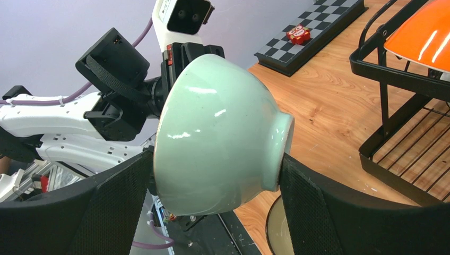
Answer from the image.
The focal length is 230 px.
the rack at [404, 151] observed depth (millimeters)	380
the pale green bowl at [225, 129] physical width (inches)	2.8
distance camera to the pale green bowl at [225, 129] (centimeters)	12.0
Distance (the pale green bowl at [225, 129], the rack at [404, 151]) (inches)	15.8
